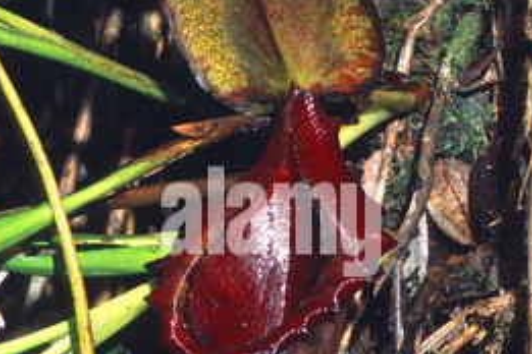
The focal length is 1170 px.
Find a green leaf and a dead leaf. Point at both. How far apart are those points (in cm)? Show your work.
Green leaf: at (92, 259), depth ≈ 36.8 cm
Dead leaf: at (451, 200), depth ≈ 39.1 cm
Offset in the image plane ≈ 11.8 cm
Depth offset = 39.1 − 36.8 = 2.3 cm
Distance = √(offset in the image plane² + depth offset²) = √(11.8² + 2.3²) = 12.0 cm
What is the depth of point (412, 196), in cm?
38.5
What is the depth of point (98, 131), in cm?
43.1
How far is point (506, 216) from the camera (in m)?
0.383
